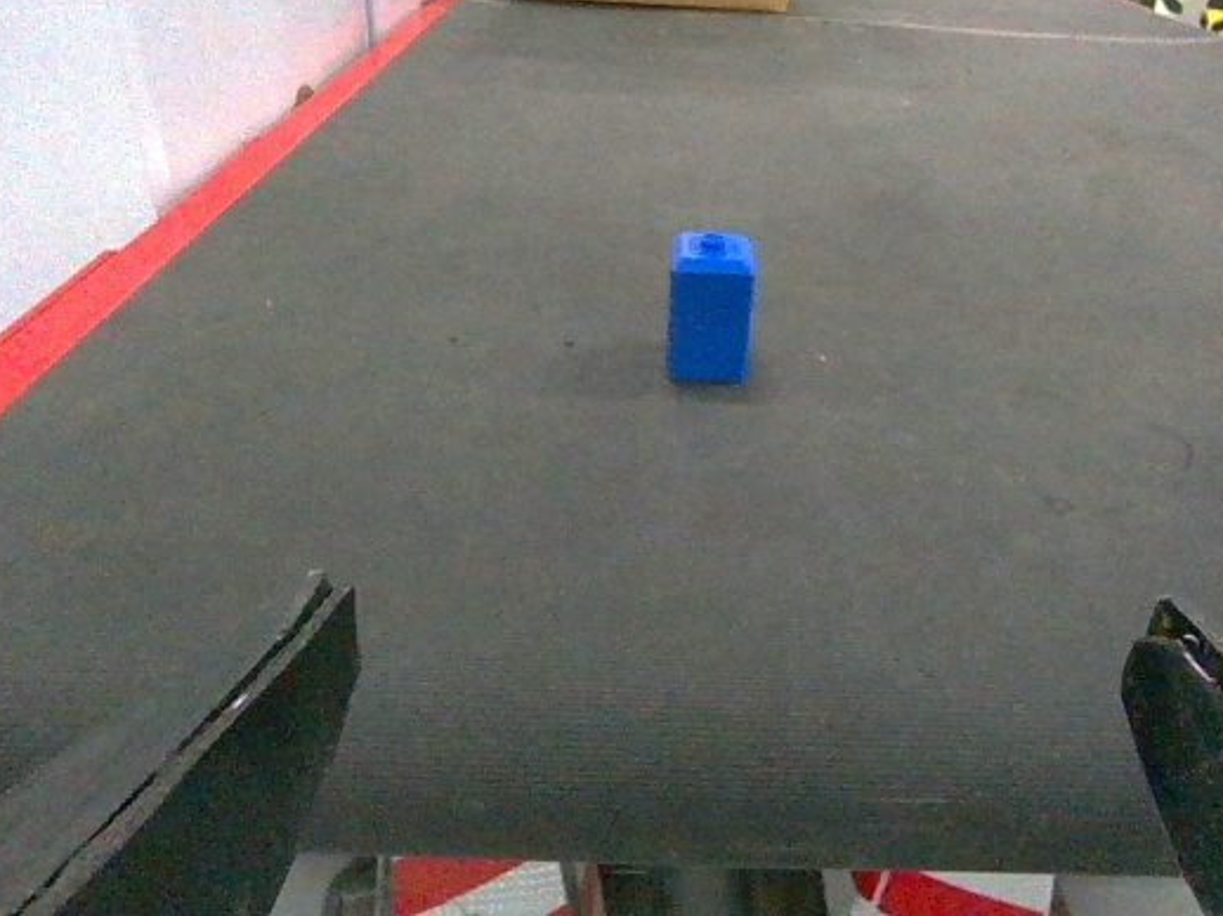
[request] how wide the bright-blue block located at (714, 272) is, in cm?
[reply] I'd say 4.4 cm.
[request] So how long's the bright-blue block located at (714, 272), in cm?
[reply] It's 8.4 cm long.
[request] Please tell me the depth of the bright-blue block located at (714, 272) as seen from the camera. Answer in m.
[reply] Estimated at 0.517 m.
